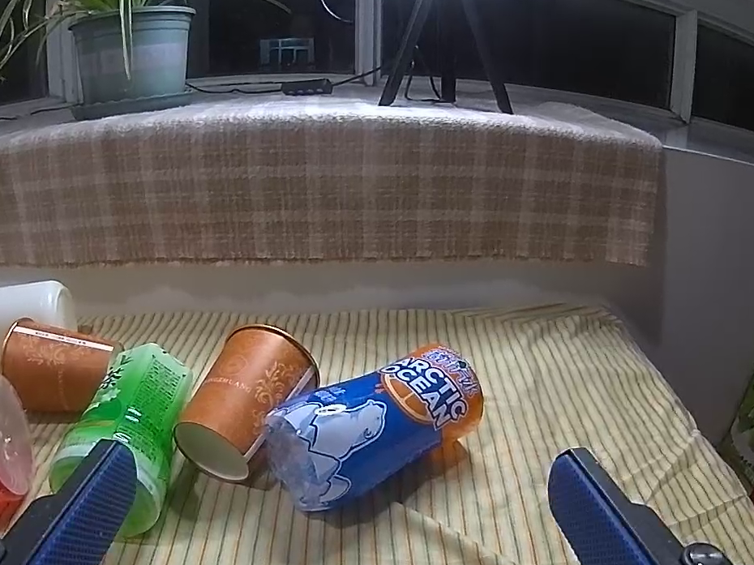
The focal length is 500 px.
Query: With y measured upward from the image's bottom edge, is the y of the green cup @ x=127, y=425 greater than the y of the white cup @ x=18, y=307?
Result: No.
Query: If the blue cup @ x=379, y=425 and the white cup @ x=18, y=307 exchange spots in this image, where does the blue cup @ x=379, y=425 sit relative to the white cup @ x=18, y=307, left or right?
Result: Left.
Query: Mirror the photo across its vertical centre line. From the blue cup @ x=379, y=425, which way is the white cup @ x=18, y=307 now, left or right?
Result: Right.
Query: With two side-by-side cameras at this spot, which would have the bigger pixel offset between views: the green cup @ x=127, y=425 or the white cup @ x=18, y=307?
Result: The green cup.
